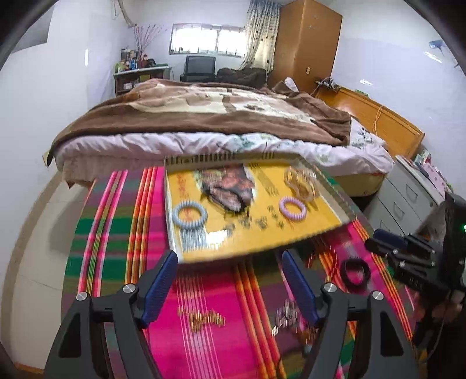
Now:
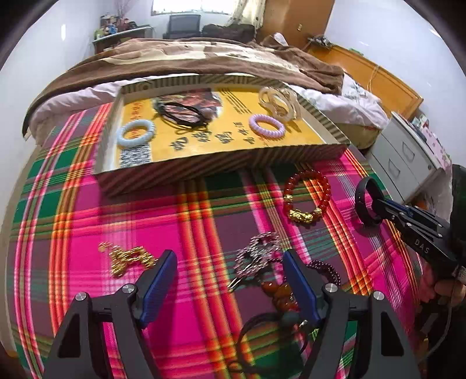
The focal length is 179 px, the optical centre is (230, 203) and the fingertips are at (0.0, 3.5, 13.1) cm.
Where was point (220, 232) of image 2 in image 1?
[265, 301]
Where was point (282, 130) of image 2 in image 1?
[304, 212]
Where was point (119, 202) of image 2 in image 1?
[188, 277]
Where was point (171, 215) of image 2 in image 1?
[231, 289]
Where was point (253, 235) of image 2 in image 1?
[286, 299]
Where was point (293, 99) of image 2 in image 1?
[312, 179]
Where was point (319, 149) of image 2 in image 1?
[332, 230]
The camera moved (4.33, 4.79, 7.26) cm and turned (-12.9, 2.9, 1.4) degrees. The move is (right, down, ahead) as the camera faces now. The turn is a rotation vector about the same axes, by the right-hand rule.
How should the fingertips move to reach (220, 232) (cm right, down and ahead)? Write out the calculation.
In image 1: (265, 301)
Lens distortion: too large to triangulate
Depth by eye: about 14.8 cm
Right of the camera = (x - centre x) * depth / focal length = (220 - 230) * 14.8 / 179 = -0.8 cm
Down from the camera = (y - centre y) * depth / focal length = (232 - 203) * 14.8 / 179 = 2.4 cm
Offset = (right, down, depth) - fingertips = (-0.8, 2.4, 14.8) - (0.0, 3.5, 13.1) = (-0.8, -1.1, 1.7) cm
Is that point where the fingertips would close? no
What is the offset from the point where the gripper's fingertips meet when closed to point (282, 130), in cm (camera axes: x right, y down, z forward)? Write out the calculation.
In image 1: (304, 212)
Lens distortion: too large to triangulate
Depth by eye: about 23.2 cm
Right of the camera: about 7.2 cm
Down from the camera: about -10.4 cm
Offset = (right, down, depth) - fingertips = (7.2, -10.4, 23.2) - (0.0, 3.5, 13.1) = (7.2, -13.9, 10.1) cm
Is that point where the fingertips would close? no
